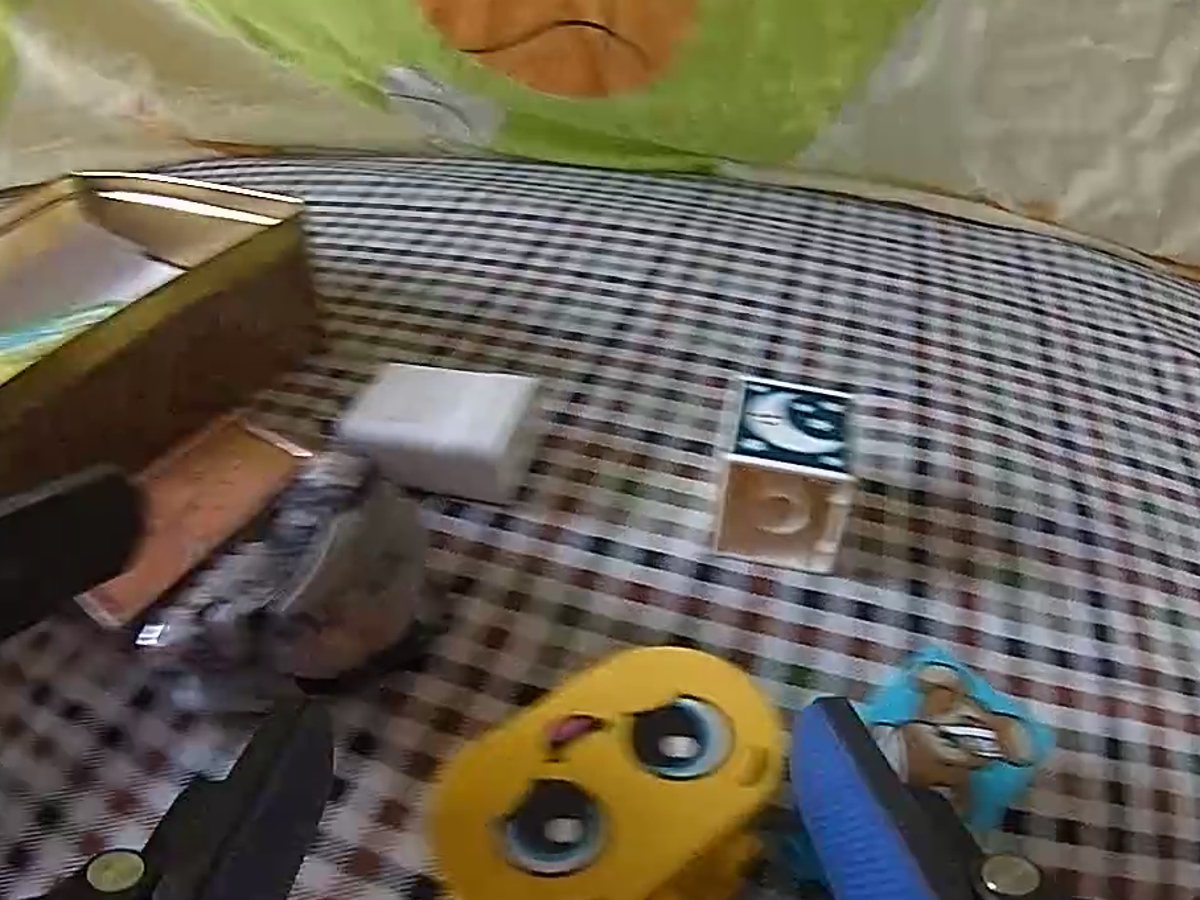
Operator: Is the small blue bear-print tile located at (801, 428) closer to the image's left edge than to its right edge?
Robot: no
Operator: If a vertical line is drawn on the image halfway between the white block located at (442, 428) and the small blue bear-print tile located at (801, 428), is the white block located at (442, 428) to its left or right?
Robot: left
